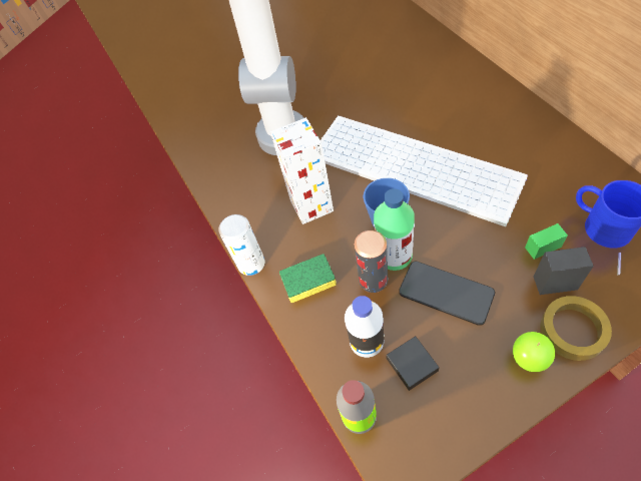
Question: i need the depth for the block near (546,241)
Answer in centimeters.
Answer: 88.9 cm

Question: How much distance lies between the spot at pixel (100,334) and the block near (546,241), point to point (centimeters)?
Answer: 142.9 cm

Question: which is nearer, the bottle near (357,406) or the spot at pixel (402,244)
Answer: the bottle near (357,406)

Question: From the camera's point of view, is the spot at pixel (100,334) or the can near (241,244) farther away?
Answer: the spot at pixel (100,334)

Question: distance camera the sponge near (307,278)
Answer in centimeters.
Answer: 92.8 cm

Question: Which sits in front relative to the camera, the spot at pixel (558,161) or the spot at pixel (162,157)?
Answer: the spot at pixel (558,161)

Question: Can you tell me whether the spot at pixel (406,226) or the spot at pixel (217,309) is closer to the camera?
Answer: the spot at pixel (406,226)

